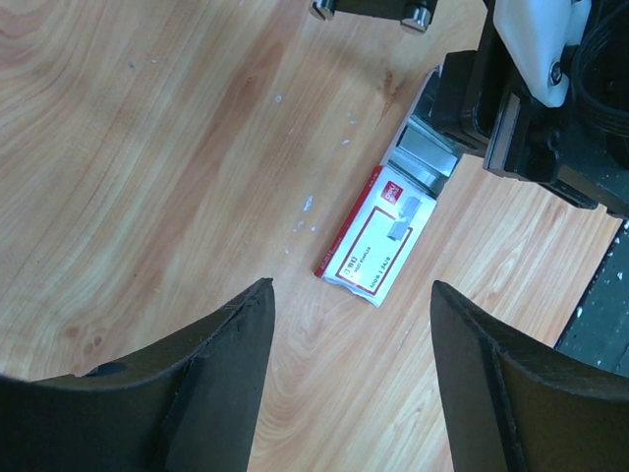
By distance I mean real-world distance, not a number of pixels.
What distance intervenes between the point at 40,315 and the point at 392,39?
0.21 meters

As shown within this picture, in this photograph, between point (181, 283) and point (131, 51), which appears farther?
point (181, 283)

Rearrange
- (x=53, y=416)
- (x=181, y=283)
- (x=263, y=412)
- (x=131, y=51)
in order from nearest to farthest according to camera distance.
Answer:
(x=53, y=416) < (x=131, y=51) < (x=181, y=283) < (x=263, y=412)

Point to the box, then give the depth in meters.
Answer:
(378, 242), 0.226 meters

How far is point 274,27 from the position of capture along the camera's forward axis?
20.4cm

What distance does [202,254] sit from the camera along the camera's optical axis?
215 mm

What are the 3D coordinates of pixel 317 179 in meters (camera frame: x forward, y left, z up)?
(0.223, -0.002, 0.029)

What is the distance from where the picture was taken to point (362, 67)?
0.22 m

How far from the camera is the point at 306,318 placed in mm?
235

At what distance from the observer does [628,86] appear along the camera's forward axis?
0.316 ft

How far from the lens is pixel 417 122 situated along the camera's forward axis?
0.737ft

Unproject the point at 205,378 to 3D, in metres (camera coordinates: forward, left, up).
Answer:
(0.080, 0.020, -0.026)

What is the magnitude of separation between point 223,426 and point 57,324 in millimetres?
147

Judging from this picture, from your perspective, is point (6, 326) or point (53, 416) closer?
point (53, 416)

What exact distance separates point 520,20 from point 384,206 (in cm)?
13.5

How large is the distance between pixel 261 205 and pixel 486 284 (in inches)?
5.98

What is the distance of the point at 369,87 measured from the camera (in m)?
0.22

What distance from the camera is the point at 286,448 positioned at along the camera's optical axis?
24.6 cm
